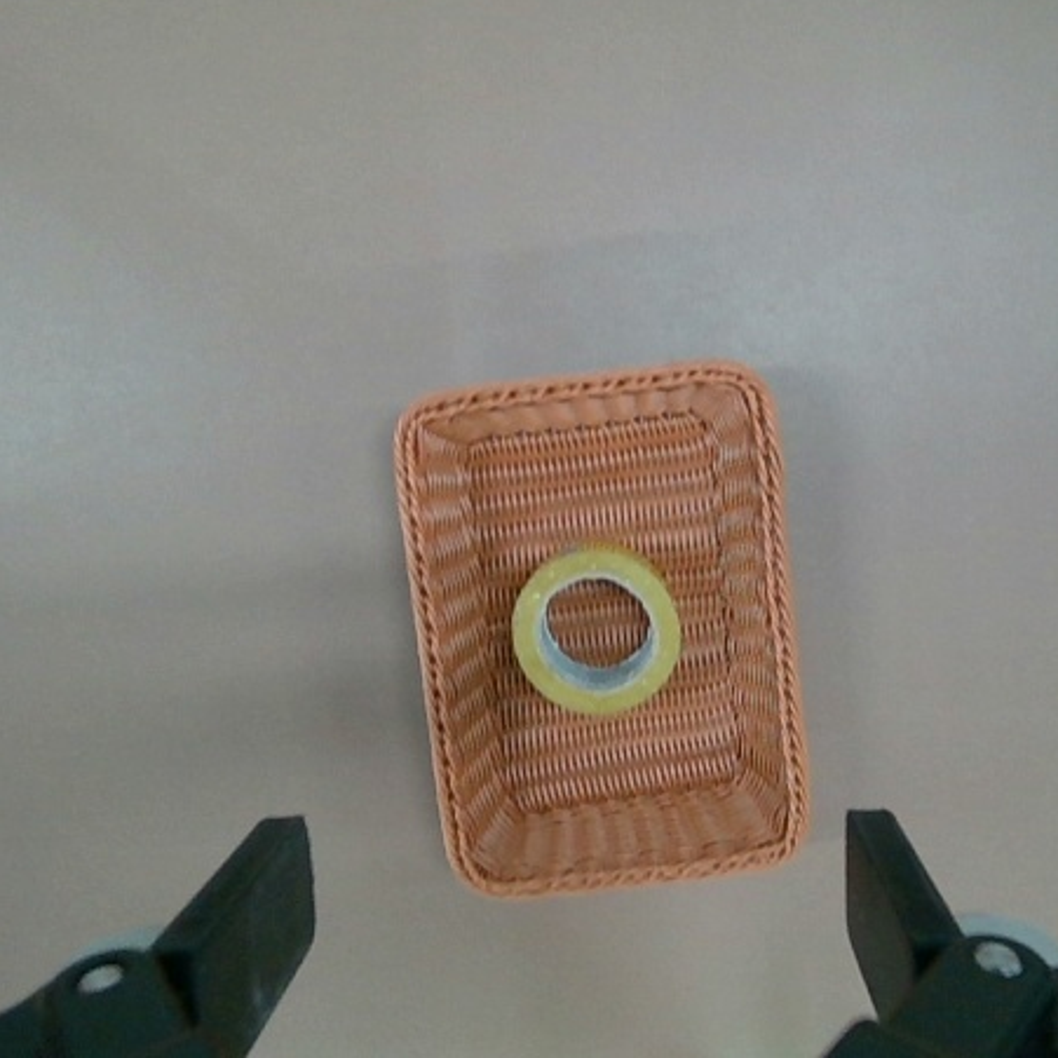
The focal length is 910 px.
Q1. I'm curious how long the reddish-brown wicker basket is.
A1. 34 centimeters

Q2. The reddish-brown wicker basket less wide than 14 centimeters?
A2. No

Q3. How far should the jaws open to grab the tape?
A3. 11 centimeters

Q4. Find the distance between the reddish-brown wicker basket and the camera.
A4. 64 centimeters

